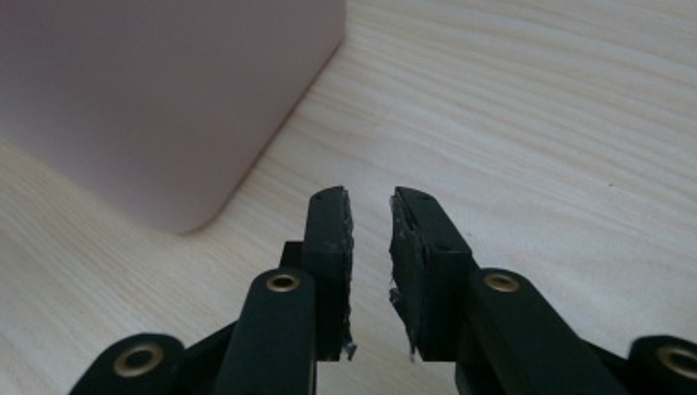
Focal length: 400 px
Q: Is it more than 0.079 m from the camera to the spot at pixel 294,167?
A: yes
